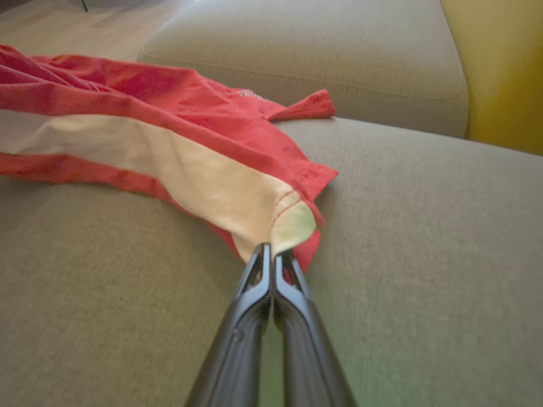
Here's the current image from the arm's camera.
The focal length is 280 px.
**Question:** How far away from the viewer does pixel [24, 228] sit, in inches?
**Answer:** 7.4in, roughly.

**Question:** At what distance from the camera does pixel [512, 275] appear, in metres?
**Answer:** Pixel [512, 275] sits about 0.166m away.

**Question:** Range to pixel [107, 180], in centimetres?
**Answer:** Pixel [107, 180] sits about 20.1cm away.

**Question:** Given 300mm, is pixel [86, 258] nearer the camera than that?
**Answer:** Yes

